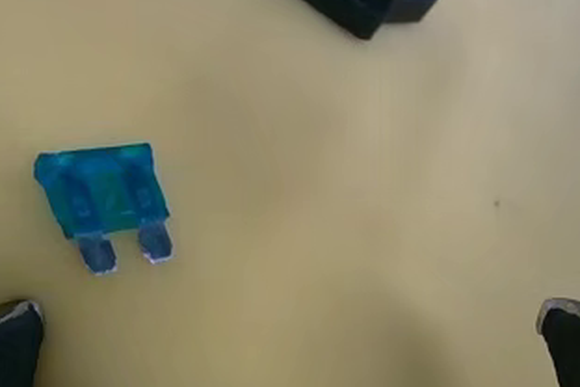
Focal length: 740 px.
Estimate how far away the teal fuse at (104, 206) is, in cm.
10.9
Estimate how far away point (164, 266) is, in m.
0.11
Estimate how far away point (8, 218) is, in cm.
10.4
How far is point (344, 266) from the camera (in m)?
0.12
